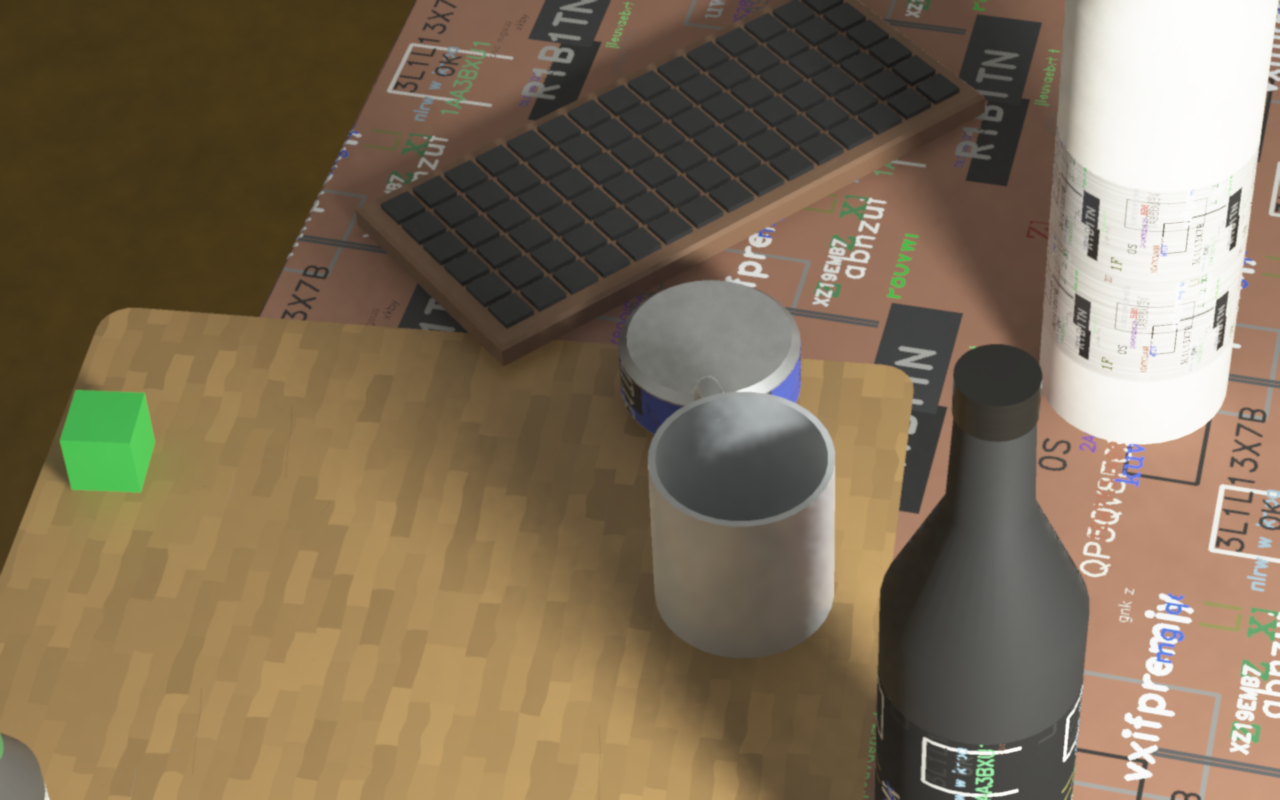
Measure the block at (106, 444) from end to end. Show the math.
True size ~ 4.6 cm
Edge pixels: (105, 490), (109, 391)
Size in pixels = sqrt((109 - 105)**2 + (490 - 391)**2) = 99 px
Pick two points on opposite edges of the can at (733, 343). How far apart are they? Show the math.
True size ~ 8.5 cm
Edge pixels: (620, 370), (797, 329)
Size in pixels = sqrt((797 - 620)**2 + (370 - 329)**2) = 182 px
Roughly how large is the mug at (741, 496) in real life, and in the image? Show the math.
True size ~ 11.5 cm
Edge pixels: (741, 392), (741, 657)
Size in pixels = 657 - 392 = 265 px
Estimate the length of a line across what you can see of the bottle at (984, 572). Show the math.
True size ~ 6.9 cm
Edge pixels: (887, 570), (1081, 575)
Size in pixels = sqrt((1081 - 887)**2 + (575 - 570)**2) = 194 px
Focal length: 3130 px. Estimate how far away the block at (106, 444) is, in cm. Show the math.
Distance from the camera = focal length * true size / size in pixels = 3130 * 4.6 / 99 = 145.4 cm
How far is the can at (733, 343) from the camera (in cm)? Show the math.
Distance from the camera = focal length * true size / size in pixels = 3130 * 8.5 / 182 = 146.2 cm
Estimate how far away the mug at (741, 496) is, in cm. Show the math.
Distance from the camera = focal length * true size / size in pixels = 3130 * 11.5 / 265 = 135.8 cm
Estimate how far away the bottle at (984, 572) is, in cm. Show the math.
Distance from the camera = focal length * true size / size in pixels = 3130 * 6.9 / 194 = 111.3 cm
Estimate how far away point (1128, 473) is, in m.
1.435
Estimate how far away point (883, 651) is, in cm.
114.4
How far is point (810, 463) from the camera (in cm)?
136.6
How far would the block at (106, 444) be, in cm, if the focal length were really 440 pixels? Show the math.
Distance from the camera = focal length * true size / size in pixels = 440 * 4.6 / 99 = 20.4 cm
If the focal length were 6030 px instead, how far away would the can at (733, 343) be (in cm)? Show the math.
Distance from the camera = focal length * true size / size in pixels = 6030 * 8.5 / 182 = 281.6 cm
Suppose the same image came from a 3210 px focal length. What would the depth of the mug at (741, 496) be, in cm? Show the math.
Distance from the camera = focal length * true size / size in pixels = 3210 * 11.5 / 265 = 139.3 cm
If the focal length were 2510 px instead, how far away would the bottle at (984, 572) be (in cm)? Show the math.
Distance from the camera = focal length * true size / size in pixels = 2510 * 6.9 / 194 = 89.3 cm
